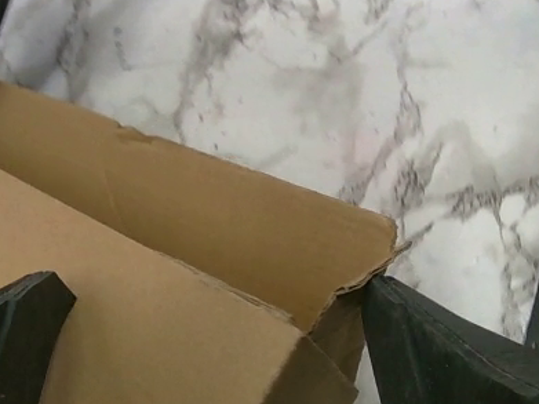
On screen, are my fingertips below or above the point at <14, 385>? The fingertips appear above the point at <14, 385> in the photo.
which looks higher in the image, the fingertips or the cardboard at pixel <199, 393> The fingertips are higher in the image.
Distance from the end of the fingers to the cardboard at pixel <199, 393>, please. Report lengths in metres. Distance is 0.030 m.
